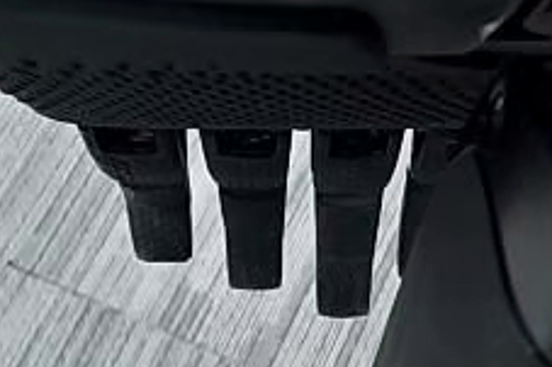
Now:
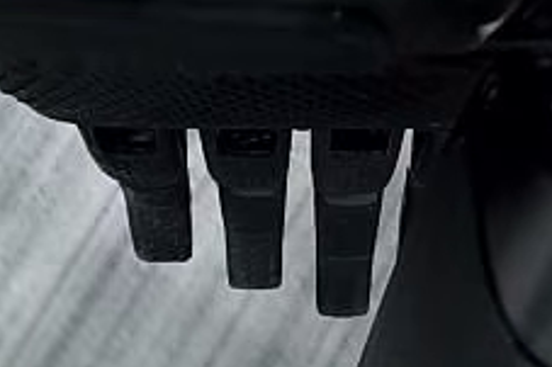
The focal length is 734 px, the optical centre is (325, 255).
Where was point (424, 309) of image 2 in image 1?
on the gripper
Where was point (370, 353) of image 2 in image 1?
on the gripper
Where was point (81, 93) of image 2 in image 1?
on the gripper
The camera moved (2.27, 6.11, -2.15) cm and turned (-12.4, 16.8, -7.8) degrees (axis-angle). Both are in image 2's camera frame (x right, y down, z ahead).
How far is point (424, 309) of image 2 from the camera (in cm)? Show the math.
Match in image 1: it moves with the camera, so can't triangulate
Depth ≈ 6.4 cm
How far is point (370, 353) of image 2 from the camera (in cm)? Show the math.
Match in image 1: it moves with the camera, so can't triangulate
Depth ≈ 7.3 cm
